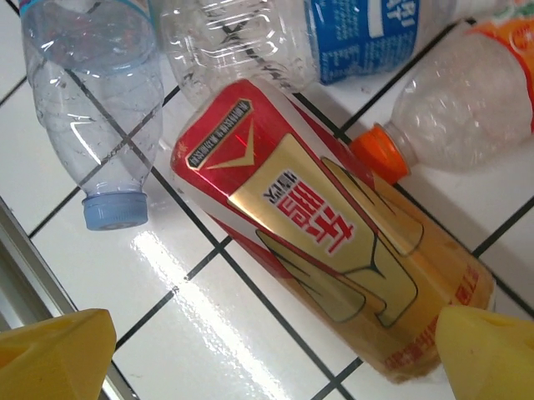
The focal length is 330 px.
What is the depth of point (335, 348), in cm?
18.1
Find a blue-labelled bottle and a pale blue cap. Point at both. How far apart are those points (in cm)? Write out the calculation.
Blue-labelled bottle: at (334, 34), depth ~ 14.5 cm
Pale blue cap: at (116, 212), depth ~ 16.9 cm
Gap in the image plane ~ 13.3 cm
Depth gap = 16.9 - 14.5 = 2.4 cm
Total distance = sqrt(gap in the image plane**2 + depth gap**2) = sqrt(13.3**2 + 2.4**2) = 13.5 cm
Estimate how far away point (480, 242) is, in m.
0.175
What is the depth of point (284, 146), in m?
0.133
